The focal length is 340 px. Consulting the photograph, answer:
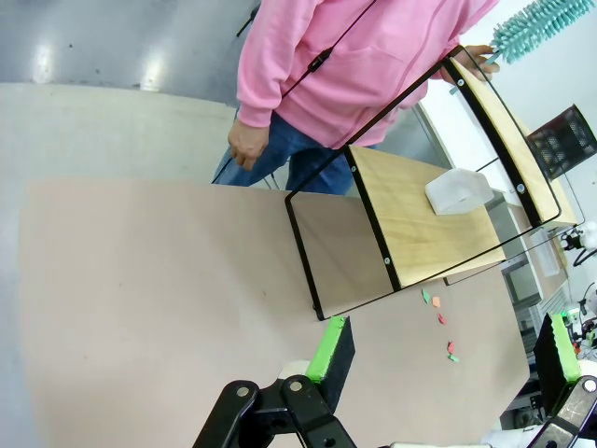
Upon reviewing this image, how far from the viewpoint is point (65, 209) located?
337mm

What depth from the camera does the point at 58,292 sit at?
28.9cm

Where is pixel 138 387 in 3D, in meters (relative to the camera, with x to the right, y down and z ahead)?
(-0.179, 0.158, 0.309)

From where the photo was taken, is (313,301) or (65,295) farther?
(313,301)

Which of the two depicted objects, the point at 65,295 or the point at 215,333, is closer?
the point at 65,295

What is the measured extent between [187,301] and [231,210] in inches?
7.21

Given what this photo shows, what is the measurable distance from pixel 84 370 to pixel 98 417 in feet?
0.167

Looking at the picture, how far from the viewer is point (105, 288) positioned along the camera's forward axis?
1.094ft

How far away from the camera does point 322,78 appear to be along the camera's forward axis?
562 mm

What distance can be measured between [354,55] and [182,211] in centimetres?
37.7

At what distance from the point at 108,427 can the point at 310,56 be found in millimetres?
606

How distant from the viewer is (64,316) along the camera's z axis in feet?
0.930

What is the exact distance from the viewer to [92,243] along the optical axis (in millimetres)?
346

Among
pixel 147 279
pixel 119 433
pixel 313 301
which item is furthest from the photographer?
pixel 313 301

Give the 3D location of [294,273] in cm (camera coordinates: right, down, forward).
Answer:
(-1.9, 5.4, 57.1)

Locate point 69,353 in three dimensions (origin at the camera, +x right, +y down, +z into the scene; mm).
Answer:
(-240, 114, 271)

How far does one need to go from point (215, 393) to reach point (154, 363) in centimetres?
8.5

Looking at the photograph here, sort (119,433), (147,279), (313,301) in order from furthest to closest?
(313,301)
(147,279)
(119,433)

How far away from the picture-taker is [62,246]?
0.317 metres

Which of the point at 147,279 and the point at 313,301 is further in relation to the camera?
the point at 313,301

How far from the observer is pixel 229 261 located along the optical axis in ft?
1.589

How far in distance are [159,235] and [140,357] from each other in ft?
0.538

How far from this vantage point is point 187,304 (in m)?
0.401
